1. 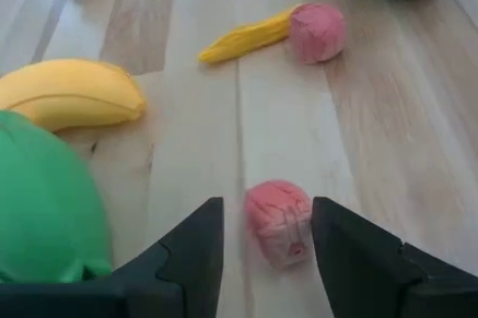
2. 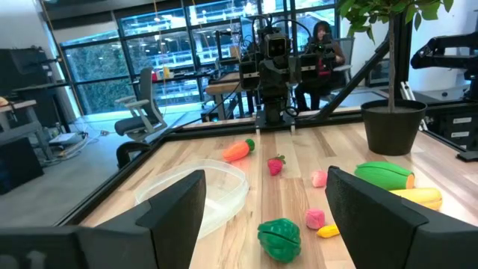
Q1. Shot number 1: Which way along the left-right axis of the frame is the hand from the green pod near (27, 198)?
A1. Right

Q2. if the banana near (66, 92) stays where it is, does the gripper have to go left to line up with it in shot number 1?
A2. Yes

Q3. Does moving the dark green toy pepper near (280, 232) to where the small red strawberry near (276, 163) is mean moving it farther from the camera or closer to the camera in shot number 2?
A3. Farther

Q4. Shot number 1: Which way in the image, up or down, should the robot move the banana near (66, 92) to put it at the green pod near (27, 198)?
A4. Down

